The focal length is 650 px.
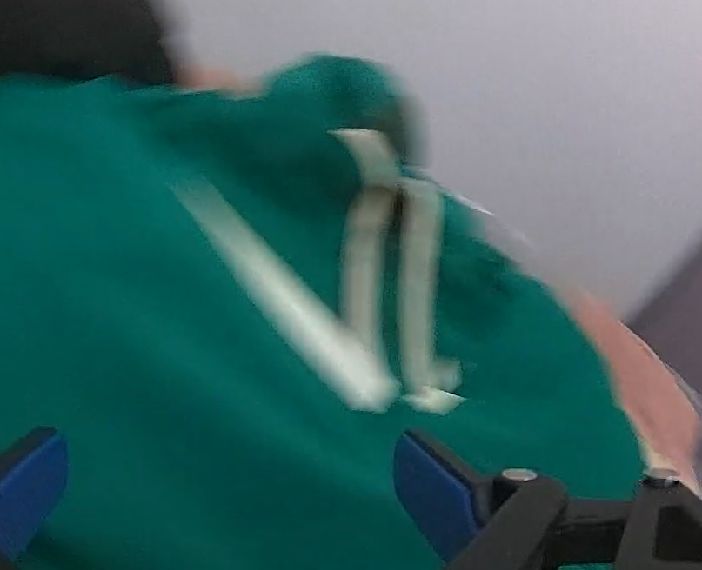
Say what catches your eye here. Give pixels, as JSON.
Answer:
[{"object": "green hoodie", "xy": [139, 298]}]

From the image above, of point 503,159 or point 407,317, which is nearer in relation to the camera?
point 407,317

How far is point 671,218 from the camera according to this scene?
1767 millimetres

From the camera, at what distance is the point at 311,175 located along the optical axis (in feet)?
1.439

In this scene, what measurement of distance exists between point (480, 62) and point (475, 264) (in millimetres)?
1165

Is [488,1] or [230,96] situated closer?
[230,96]

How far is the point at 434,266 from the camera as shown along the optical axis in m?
0.483

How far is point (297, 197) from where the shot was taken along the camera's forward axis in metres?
0.444

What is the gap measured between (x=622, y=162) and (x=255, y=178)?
1.513 metres

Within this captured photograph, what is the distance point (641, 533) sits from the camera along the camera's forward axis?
81mm

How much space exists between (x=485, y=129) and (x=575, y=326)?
1211 millimetres

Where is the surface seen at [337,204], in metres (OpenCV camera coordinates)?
(-0.009, -0.055, 0.447)

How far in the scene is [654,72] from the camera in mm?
1525

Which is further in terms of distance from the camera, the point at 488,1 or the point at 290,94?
the point at 488,1

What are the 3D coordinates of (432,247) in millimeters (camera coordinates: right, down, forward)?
(58, -27, 456)

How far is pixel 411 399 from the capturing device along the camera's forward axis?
400 mm

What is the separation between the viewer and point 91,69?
0.411m

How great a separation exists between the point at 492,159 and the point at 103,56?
54.30 inches
